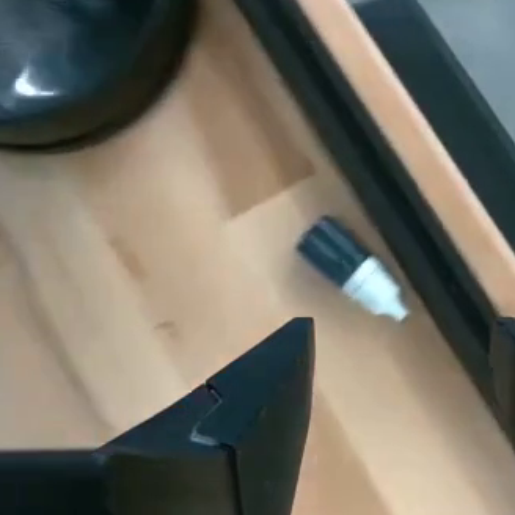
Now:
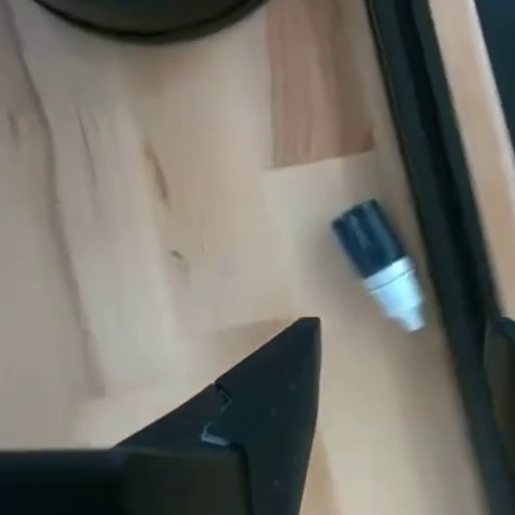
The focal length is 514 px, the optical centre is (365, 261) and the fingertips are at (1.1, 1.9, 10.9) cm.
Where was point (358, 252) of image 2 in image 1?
[328, 265]
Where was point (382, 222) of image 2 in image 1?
[340, 232]
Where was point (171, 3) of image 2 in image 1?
[93, 103]
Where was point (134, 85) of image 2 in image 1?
[82, 186]
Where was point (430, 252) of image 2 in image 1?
[393, 247]
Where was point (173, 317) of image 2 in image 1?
[180, 383]
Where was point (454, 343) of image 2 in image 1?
[443, 323]
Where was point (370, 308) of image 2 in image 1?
[357, 314]
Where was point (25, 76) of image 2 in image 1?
out of view
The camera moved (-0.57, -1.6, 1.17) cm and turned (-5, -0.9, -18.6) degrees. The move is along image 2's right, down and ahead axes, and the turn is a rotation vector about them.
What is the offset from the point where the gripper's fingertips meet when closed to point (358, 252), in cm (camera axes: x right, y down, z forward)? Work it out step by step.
Same point in image 1: (328, 265)
Lens distortion: small
With the camera's turn undone = (328, 265) rotated by (5, 0.9, 18.6) degrees = (344, 210)
Disparity in y = 210 − 252 = -42 px
Pixels from centre = 210 − 261 = -51 px
Depth = (focal length × move down − pixels from centre × move ahead) / disparity = (514 × (-1.6) − (-51) × 1.17) / (-42) = (-822.4 − (-59.67)) / (-42) = -762.73 / (-42) = 18.2 cm
Right of the camera = (x − centre x) × depth / focal length = (358 − 365) × 18.2 / 514 = -0.2 cm
Down from the camera = (y − centre y) × depth / focal length = (252 − 261) × 18.2 / 514 = -0.3 cm
Offset = (right, down, depth) − fingertips = (-0.2, -0.3, 18.2) − (1.1, 1.9, 10.9) = (-1.3, -2.2, 7.3) cm
Between the fingers? no
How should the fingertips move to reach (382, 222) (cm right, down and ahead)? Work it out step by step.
Same point in image 1: (340, 232)
Lens distortion: small
With the camera's turn undone = (340, 232) rotated by (5, 0.9, 18.6) degrees = (366, 182)
Disparity in y = 182 − 222 = -40 px
Pixels from centre = 182 − 261 = -79 px
Depth = (focal length × move down − pixels from centre × move ahead) / disparity = (514 × (-1.6) − (-79) × 1.17) / (-40) = (-822.4 − (-92.43)) / (-40) = -729.97 / (-40) = 18.2 cm
Right of the camera = (x − centre x) × depth / focal length = (382 − 365) × 18.2 / 514 = 0.6 cm
Down from the camera = (y − centre y) × depth / focal length = (222 − 261) × 18.2 / 514 = -1.4 cm
Offset = (right, down, depth) − fingertips = (0.6, -1.4, 18.2) − (1.1, 1.9, 10.9) = (-0.5, -3.3, 7.3) cm
Between the fingers? no
